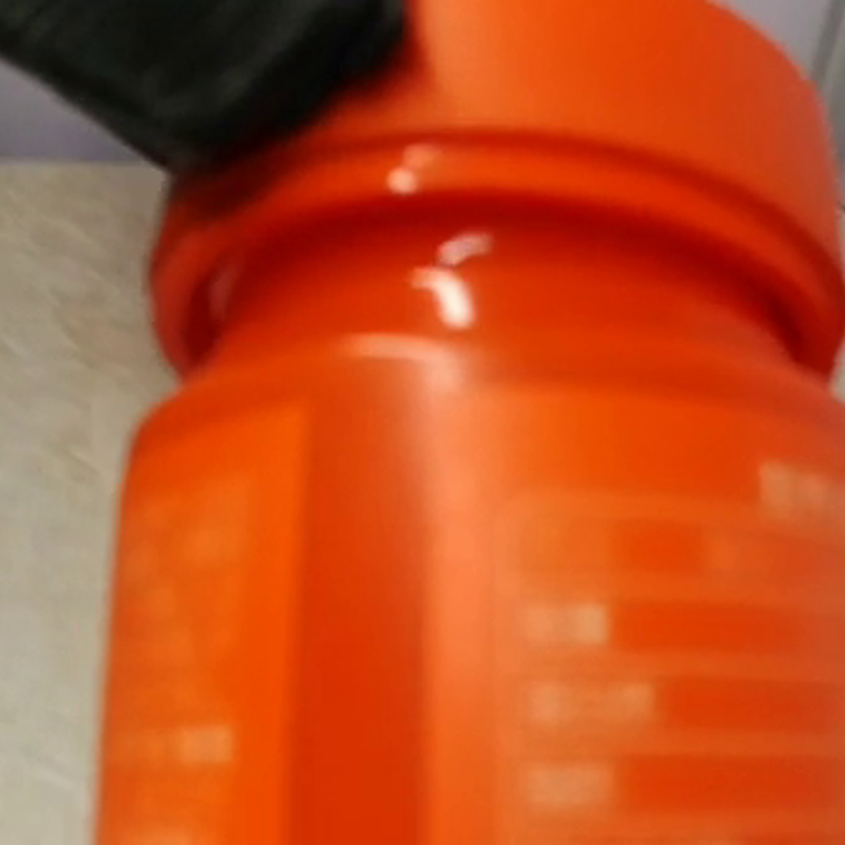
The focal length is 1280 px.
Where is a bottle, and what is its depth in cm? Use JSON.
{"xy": [501, 554], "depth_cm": 5.9}
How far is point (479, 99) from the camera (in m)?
0.071
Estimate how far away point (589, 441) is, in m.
0.062
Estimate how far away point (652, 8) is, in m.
0.078
